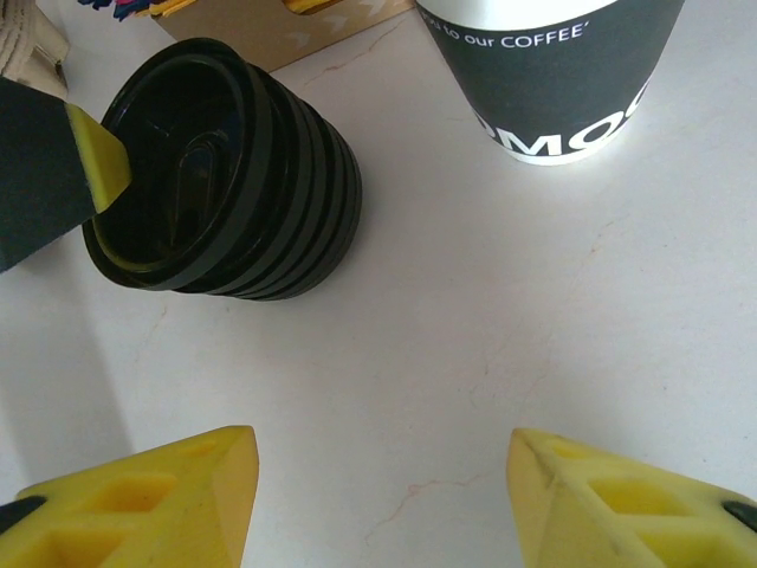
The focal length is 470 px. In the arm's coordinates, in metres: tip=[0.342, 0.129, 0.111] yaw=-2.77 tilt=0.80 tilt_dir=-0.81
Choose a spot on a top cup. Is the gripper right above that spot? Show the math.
Top cup: at (552, 73)
Spot straight below the gripper: (472, 430)
Offset right in the picture ≈ 0.041 m
Offset up in the picture ≈ 0.097 m
Picture right, in the arm's axes = (cos(yaw), sin(yaw)) = (cos(-2.77), sin(-2.77)) = (-0.932, -0.363)
Picture up, in the arm's axes = (-sin(yaw), cos(yaw)) = (0.363, -0.932)
Move = offset right · picture right + offset up · picture up = 0.041 · (-0.932, -0.363) + 0.097 · (0.363, -0.932) = (-0.003, -0.105) m
Target = tip + move = (0.342, 0.129) + (-0.003, -0.105) = (0.339, 0.024) m
Distance to move = √((-0.003)² + (-0.105)²) = 0.105 m
Lined up (within 0.02 m)? 0.105 ≥ 0.02, so no
